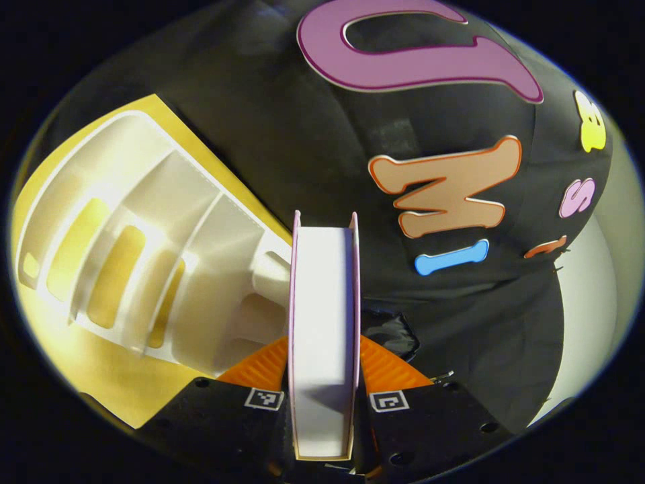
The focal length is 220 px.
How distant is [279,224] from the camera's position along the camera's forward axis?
0.606m

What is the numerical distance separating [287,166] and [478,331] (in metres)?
1.201

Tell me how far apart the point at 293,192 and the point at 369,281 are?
1.663 feet

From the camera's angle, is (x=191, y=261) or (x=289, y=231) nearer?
(x=191, y=261)

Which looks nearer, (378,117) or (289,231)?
(378,117)

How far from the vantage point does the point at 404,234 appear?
51.3 centimetres

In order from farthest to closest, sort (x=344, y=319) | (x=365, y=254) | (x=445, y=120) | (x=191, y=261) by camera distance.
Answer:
(x=365, y=254)
(x=191, y=261)
(x=445, y=120)
(x=344, y=319)

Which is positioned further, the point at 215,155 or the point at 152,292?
the point at 215,155

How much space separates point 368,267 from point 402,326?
27.3 cm

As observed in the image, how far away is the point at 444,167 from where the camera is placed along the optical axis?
0.308 meters

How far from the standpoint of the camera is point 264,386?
2.89 inches

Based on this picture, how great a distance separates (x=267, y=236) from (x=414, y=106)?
0.952 ft

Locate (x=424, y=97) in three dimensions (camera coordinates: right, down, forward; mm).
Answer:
(140, -228, 208)

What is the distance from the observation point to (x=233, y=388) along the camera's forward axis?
0.063m

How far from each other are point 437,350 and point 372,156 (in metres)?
1.066

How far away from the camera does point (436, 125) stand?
0.803 ft

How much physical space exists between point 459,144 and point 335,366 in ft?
1.224

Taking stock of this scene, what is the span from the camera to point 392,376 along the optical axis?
0.081m

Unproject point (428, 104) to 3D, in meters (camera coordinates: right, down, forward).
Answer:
(0.149, -0.221, 0.216)

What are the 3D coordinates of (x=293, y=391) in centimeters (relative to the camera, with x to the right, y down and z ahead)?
(-1.5, 8.6, 8.4)

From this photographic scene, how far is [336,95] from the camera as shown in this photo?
237 millimetres

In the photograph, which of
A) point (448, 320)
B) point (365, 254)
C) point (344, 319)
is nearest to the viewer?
point (344, 319)

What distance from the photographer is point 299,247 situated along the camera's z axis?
12.3 centimetres
